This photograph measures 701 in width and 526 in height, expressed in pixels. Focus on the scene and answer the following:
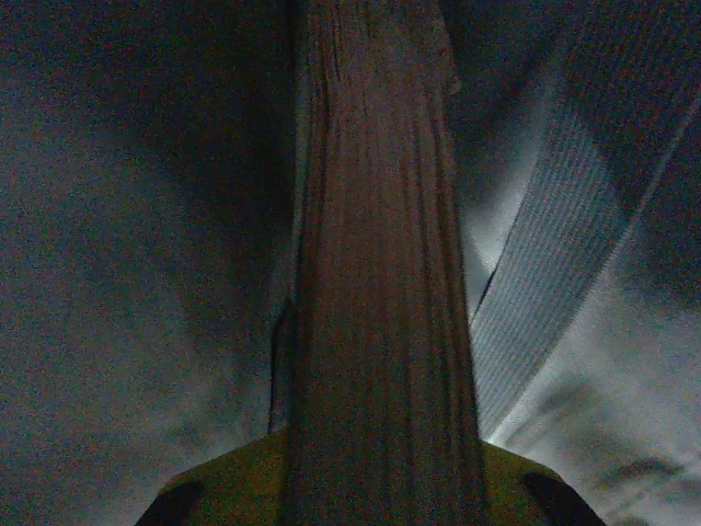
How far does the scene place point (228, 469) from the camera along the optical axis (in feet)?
0.221

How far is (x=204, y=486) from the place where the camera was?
63 millimetres

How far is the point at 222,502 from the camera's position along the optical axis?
5.9 cm

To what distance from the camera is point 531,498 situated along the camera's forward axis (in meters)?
0.057

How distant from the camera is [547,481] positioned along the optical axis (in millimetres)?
61

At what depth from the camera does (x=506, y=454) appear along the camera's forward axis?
0.068m

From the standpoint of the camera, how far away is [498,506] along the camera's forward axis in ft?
0.190
